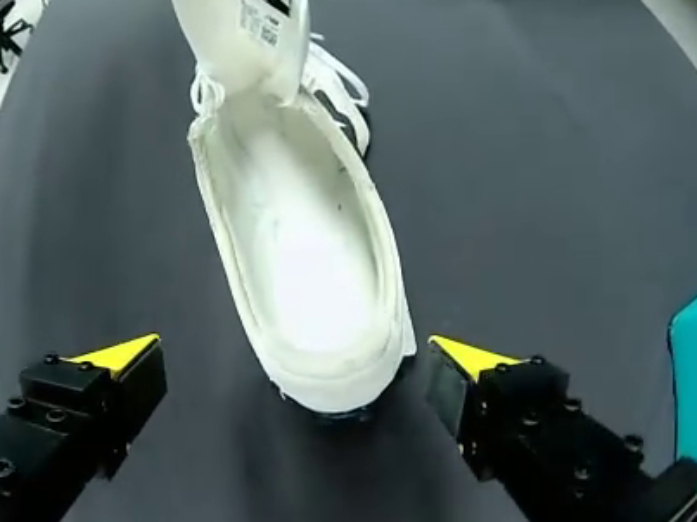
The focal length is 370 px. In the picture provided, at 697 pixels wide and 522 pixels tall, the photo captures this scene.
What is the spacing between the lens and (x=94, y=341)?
0.752ft

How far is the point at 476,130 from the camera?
0.255 m

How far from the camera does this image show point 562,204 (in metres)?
0.237

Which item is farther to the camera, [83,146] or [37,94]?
[37,94]

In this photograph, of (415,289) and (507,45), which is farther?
(507,45)

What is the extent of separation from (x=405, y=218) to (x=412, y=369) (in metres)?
0.098

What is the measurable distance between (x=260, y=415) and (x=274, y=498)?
6.2 centimetres

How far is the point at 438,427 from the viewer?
0.209 m

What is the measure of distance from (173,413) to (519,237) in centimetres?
26.6

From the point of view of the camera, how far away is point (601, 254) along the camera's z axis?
22.7cm

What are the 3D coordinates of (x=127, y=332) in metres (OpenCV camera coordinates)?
(-0.160, 0.059, 0.230)

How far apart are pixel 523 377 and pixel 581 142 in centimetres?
25.8

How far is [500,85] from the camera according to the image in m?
0.264

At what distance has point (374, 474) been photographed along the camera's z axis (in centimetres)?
20.4

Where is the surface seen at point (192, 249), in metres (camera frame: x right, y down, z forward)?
(-0.111, -0.006, 0.243)

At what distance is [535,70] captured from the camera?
267 mm

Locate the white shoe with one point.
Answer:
[298,229]

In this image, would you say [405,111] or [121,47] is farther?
[121,47]
